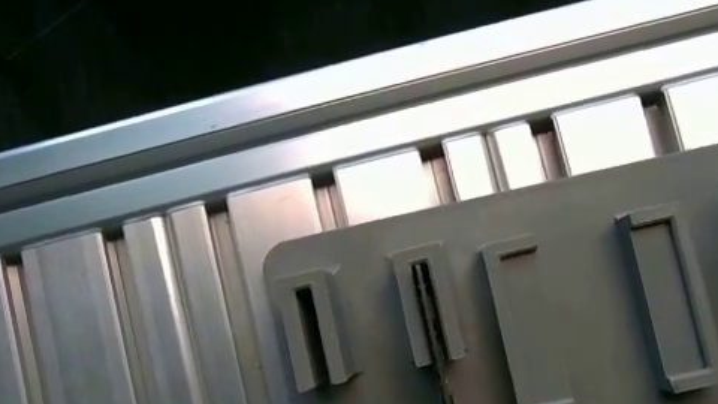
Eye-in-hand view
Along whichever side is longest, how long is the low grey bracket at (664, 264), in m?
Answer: About 0.06 m
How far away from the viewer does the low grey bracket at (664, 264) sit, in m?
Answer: About 0.19 m
